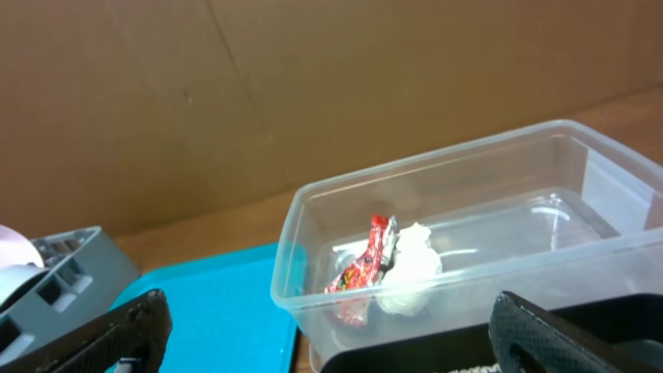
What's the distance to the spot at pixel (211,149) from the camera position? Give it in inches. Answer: approx. 24.7in
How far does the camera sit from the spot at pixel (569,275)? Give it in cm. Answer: approx. 24.9cm
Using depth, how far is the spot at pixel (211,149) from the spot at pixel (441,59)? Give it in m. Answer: approx. 0.431m
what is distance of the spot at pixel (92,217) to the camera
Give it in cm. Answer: approx. 71.8cm
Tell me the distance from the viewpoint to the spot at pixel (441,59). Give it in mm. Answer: approx. 536mm
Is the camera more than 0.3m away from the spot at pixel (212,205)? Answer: yes
